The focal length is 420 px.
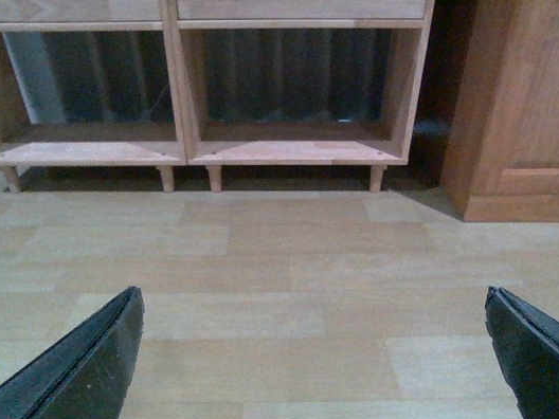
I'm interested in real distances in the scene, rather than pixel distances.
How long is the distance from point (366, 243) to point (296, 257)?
0.173m

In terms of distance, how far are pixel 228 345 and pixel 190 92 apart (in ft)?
2.275

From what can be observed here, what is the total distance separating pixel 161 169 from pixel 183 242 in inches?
11.48

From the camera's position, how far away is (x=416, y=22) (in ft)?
3.170

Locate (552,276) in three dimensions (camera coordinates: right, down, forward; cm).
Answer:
(58.7, 14.5, 90.3)

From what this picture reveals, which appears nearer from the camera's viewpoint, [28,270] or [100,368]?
[100,368]

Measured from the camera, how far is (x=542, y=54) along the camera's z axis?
2.855ft

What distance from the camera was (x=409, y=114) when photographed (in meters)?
1.115

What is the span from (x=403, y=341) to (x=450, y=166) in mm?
573

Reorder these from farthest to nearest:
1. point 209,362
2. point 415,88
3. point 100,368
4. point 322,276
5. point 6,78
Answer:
point 6,78
point 415,88
point 322,276
point 209,362
point 100,368

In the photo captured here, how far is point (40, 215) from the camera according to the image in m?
1.088

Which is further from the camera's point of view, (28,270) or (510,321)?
(28,270)

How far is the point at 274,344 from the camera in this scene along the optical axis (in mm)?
745

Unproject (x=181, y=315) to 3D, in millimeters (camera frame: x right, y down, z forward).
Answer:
(-187, 203, 801)

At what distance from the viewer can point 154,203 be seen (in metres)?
1.135

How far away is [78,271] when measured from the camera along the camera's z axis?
0.905 m

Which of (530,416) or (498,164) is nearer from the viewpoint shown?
(530,416)

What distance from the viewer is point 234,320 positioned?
2.602 ft

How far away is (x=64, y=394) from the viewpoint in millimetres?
70

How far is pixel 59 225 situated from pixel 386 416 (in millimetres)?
868

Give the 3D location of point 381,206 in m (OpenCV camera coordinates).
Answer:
(0.271, -0.007, 1.124)

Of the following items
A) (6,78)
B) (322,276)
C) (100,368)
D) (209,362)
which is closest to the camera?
(100,368)

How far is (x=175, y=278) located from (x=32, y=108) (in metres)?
0.982
